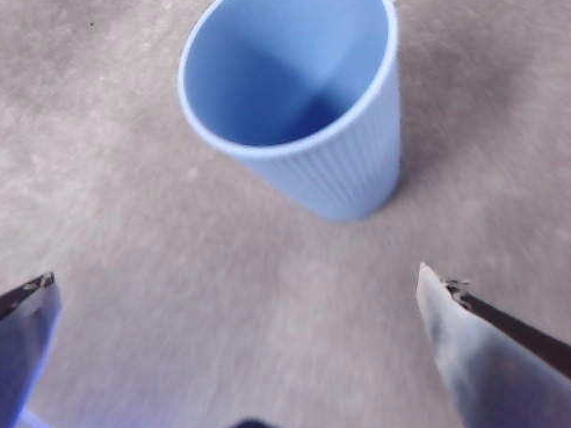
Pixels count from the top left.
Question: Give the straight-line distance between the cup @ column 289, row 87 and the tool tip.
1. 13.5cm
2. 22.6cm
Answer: 1. 13.5cm

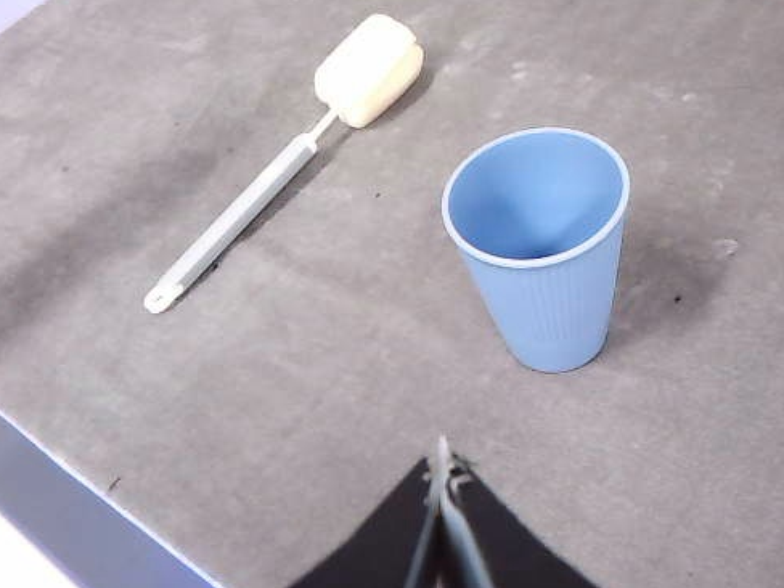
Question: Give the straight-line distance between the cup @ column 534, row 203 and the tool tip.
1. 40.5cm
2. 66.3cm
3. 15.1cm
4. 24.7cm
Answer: 4. 24.7cm

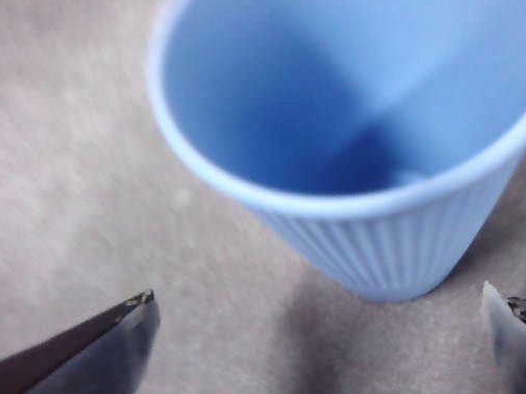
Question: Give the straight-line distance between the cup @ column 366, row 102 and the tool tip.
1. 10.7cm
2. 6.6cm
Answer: 2. 6.6cm

